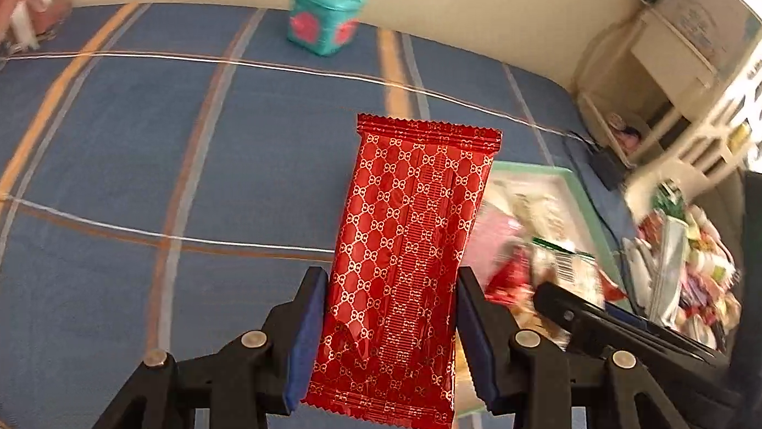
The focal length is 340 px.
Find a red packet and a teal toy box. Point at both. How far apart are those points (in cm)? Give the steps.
Red packet: at (386, 351), depth ≈ 10.0 cm
Teal toy box: at (325, 6), depth ≈ 35.4 cm
Offset in the image plane ≈ 27.8 cm
Depth offset = 35.4 - 10.0 = 25.4 cm
Total distance = √(offset in the image plane² + depth offset²) = √(27.8² + 25.4²) = 37.7 cm
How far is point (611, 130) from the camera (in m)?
0.68
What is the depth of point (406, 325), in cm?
10.3
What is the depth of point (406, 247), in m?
0.11
